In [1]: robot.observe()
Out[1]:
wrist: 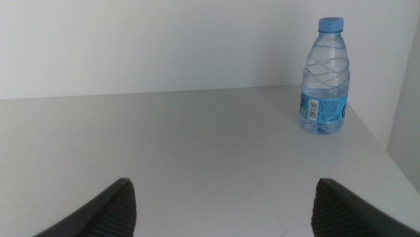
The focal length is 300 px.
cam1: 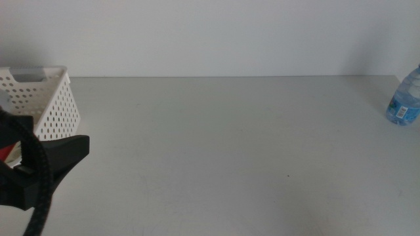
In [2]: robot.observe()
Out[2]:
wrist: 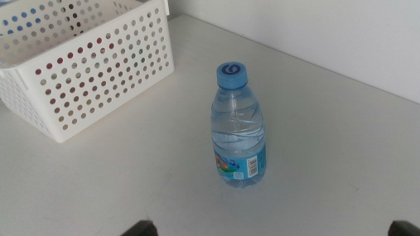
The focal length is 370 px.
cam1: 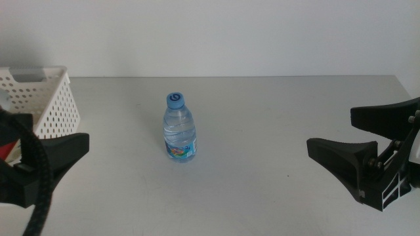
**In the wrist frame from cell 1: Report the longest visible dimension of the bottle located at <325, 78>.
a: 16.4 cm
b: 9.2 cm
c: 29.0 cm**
a

